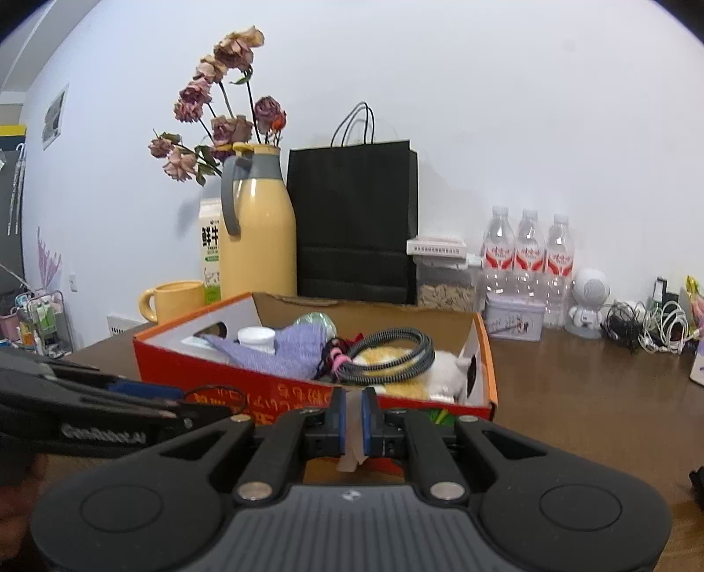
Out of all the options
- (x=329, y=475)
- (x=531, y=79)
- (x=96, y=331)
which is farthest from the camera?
(x=96, y=331)

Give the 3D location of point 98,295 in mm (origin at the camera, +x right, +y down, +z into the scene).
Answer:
(-1110, -95, 1111)

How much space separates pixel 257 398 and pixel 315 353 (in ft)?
0.39

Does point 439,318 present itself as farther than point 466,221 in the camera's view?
No

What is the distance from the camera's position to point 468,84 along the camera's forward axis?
522mm

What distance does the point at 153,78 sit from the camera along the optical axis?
75.2 centimetres

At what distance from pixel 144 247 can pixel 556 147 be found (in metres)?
1.21

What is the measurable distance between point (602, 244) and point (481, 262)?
1.029 ft

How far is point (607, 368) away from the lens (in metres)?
0.38

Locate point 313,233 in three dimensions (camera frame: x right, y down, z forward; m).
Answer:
(-0.075, -0.161, 0.614)

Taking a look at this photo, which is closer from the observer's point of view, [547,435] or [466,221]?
[547,435]

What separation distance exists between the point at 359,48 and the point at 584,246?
660 millimetres

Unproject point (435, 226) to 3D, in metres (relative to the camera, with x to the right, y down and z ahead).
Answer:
(0.170, -0.186, 0.638)

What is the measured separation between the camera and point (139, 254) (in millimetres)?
950

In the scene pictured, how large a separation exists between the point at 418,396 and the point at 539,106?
2.105ft

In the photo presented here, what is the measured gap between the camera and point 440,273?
0.53 metres

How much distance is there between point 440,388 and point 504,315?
282mm

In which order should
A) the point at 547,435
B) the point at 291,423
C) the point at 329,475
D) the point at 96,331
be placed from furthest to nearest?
the point at 96,331, the point at 547,435, the point at 329,475, the point at 291,423

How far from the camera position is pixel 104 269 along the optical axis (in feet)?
3.46

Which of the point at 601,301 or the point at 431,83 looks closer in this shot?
the point at 601,301

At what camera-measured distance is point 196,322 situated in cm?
36.5

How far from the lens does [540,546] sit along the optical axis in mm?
35

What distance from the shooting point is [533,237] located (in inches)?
21.86
